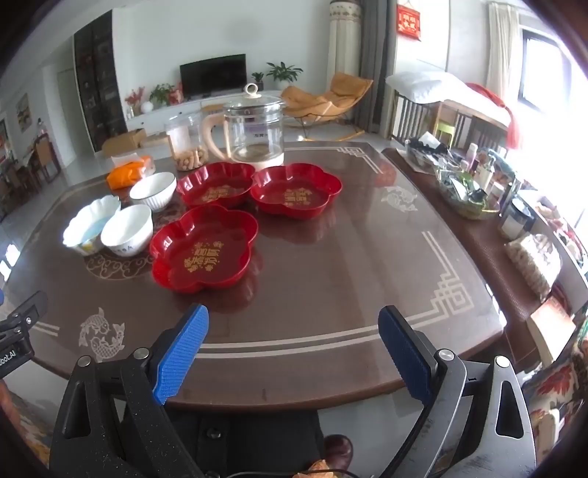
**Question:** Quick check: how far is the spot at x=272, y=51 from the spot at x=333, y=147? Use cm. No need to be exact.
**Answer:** Roughly 253 cm.

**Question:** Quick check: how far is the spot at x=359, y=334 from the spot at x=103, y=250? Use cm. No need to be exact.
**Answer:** Roughly 50 cm.

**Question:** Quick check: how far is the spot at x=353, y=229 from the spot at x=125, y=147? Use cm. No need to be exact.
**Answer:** Roughly 314 cm.

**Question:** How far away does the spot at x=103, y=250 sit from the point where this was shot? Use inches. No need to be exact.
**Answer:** The spot at x=103, y=250 sits about 14 in away.

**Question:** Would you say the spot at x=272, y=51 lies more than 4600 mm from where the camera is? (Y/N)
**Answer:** N

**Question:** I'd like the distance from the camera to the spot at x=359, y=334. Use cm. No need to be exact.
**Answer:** The camera is 26 cm from the spot at x=359, y=334.

